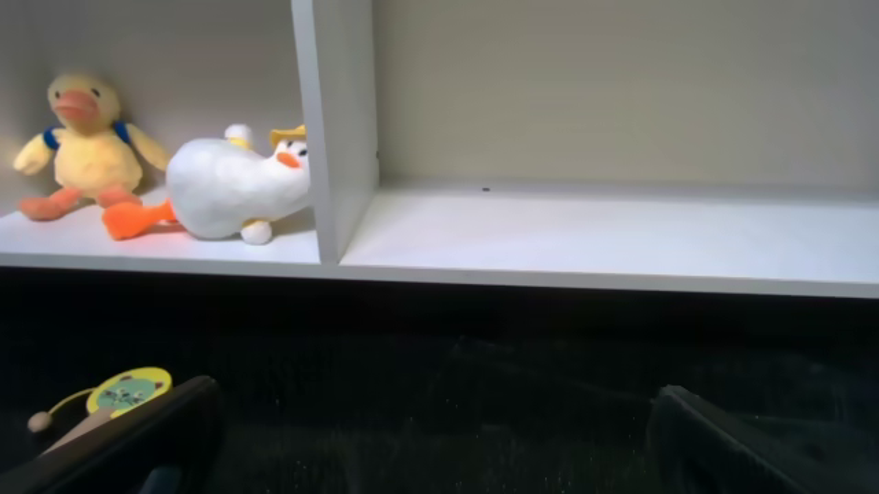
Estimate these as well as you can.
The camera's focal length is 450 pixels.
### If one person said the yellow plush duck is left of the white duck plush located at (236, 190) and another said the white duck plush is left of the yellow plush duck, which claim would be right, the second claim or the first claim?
the first claim

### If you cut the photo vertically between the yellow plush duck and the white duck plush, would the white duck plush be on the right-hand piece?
yes

